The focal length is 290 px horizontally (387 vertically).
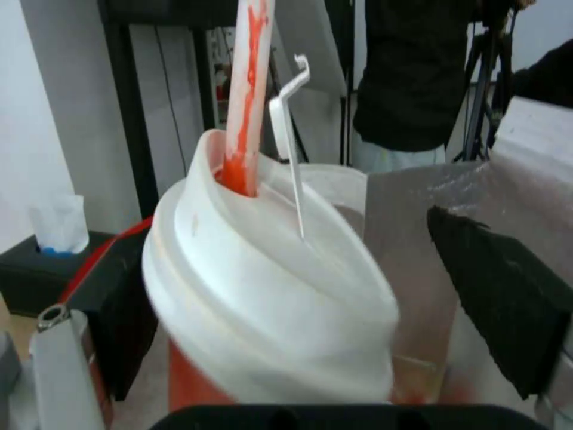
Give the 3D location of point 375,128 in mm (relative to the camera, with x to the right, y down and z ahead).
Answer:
(280, -207, 926)

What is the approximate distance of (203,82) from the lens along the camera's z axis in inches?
46.69

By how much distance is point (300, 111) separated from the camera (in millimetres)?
2772

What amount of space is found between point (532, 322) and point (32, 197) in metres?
0.908

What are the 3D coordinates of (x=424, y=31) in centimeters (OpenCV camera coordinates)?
(37.9, -38.3, 80.4)

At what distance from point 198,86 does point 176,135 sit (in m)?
0.222

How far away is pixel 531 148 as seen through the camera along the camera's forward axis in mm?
205

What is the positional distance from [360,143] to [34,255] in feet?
2.918

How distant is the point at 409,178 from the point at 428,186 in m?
0.016

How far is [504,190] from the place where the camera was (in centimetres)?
22.4

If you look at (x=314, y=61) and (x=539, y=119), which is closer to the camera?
(x=539, y=119)

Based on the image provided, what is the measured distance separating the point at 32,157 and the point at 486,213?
853mm

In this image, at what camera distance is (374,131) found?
3.054ft

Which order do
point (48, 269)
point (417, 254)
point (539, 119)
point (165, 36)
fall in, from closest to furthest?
point (539, 119), point (417, 254), point (48, 269), point (165, 36)

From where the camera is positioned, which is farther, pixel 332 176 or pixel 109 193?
pixel 109 193

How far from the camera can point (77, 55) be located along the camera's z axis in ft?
2.183

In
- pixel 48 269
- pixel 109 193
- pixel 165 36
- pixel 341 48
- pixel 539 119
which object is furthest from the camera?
pixel 341 48

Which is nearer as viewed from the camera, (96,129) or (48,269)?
(48,269)

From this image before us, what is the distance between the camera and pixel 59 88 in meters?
0.629

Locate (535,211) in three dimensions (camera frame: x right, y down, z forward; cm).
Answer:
(18.0, -0.2, 21.0)

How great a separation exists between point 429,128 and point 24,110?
1.027 m

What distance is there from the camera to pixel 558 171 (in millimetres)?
194

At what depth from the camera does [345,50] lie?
4.864ft
